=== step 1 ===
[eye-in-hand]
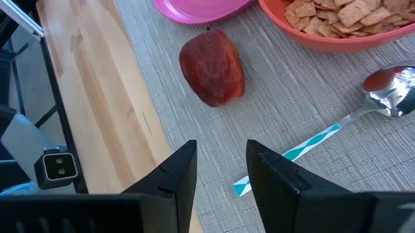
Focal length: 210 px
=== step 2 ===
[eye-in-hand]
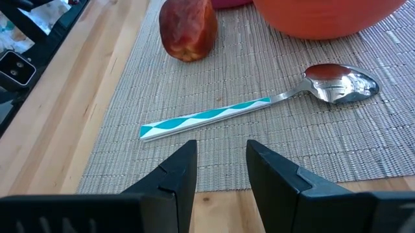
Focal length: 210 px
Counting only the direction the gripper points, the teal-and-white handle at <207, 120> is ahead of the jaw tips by 73 millimetres.
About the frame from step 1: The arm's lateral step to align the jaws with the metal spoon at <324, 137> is 99 millimetres right.
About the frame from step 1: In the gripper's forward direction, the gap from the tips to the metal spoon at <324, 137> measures 80 millimetres.
